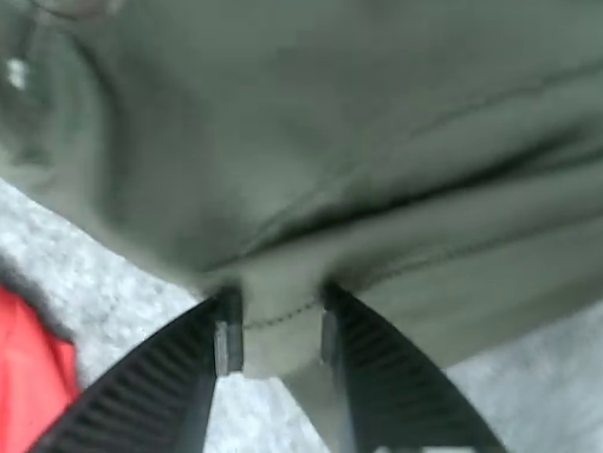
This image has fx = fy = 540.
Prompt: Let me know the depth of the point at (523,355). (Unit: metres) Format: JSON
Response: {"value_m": 0.171}

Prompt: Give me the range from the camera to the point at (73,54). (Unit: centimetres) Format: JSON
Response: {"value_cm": 11.1}

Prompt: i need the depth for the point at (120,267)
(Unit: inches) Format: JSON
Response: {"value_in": 5.2}

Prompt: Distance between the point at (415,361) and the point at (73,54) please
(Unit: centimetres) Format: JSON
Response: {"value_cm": 9.3}

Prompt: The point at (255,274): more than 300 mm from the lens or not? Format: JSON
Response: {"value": false}

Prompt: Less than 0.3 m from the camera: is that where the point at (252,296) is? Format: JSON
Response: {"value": true}

